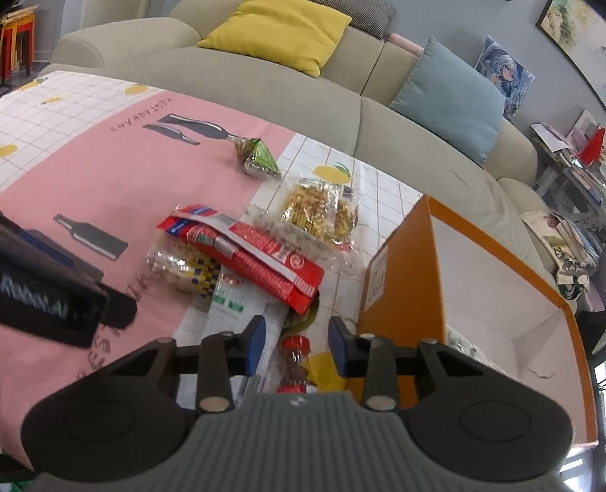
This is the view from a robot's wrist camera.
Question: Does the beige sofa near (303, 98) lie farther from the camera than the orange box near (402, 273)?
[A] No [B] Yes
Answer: B

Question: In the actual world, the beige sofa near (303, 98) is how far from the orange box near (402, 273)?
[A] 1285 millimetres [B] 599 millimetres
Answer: B

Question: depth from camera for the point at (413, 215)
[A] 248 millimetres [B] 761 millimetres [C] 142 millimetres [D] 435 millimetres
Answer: A

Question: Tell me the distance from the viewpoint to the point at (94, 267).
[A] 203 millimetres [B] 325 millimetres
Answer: A

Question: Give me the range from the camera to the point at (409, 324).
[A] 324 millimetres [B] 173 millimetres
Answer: B

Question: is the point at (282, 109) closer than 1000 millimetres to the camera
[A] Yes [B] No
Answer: A

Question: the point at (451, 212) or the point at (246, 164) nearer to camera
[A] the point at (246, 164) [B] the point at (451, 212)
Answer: B

